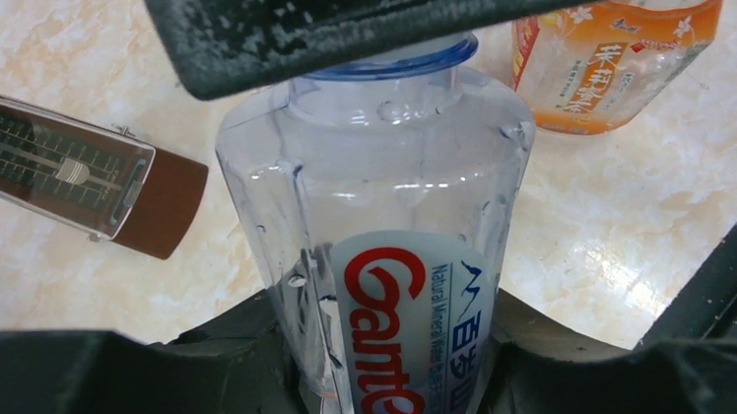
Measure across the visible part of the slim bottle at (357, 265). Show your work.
Real size ≈ 4.9 cm
Opposite edges: (268, 295), (510, 214)
Apparent size = √((510 - 268)² + (295 - 214)²) = 255 px
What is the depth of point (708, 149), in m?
0.349
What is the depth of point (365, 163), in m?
0.065
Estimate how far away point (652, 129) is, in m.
0.357
